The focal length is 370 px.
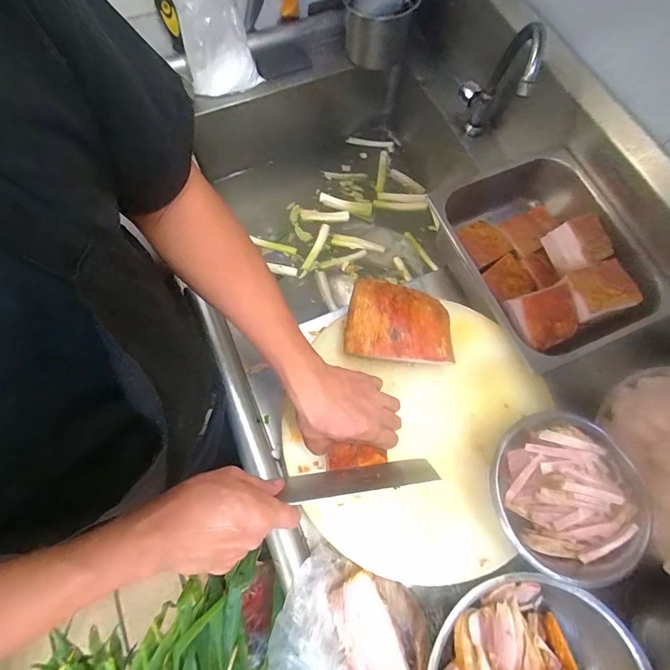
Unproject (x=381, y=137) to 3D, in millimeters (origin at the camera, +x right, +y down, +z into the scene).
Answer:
(128, -546, 1012)

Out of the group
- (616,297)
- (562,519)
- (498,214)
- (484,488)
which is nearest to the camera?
(562,519)

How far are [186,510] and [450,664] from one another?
1.305ft

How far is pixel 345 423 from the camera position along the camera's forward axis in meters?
0.395

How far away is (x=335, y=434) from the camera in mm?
395

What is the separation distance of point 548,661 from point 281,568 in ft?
1.116

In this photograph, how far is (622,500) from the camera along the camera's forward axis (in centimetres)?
39.4

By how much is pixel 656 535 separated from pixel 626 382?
0.188 metres

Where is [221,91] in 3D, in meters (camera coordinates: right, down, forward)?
(-0.236, -0.509, 0.764)

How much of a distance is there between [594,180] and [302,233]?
0.568 m

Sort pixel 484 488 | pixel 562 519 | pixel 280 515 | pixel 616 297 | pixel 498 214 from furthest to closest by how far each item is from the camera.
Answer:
1. pixel 498 214
2. pixel 616 297
3. pixel 484 488
4. pixel 562 519
5. pixel 280 515

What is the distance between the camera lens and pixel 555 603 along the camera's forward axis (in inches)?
18.10

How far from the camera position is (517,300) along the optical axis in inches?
20.96

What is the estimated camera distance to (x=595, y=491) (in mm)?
397

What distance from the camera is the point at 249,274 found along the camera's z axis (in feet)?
1.177

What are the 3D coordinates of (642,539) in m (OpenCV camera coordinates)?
(0.318, 0.212, 0.379)

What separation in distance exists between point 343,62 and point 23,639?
97.8cm

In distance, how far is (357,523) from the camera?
0.450m

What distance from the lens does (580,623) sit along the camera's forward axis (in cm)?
44.8

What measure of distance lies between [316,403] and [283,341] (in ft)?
0.244

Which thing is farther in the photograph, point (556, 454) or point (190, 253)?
point (556, 454)

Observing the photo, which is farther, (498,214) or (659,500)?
(498,214)

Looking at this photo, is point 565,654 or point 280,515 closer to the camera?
point 280,515
